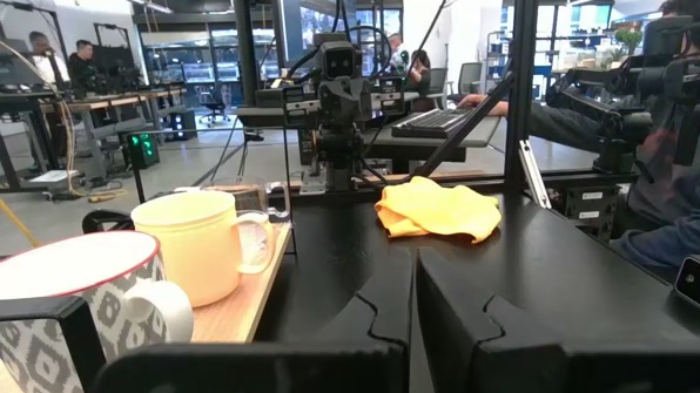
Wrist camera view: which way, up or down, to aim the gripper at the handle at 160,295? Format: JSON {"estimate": "down"}
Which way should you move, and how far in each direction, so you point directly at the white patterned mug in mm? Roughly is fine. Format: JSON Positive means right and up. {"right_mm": -157, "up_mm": -46}
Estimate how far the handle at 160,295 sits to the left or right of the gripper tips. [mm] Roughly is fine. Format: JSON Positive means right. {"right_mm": -125}
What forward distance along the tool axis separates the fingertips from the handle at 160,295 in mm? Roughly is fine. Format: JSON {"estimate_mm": 72}
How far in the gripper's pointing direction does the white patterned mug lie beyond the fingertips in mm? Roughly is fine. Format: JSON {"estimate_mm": 77}
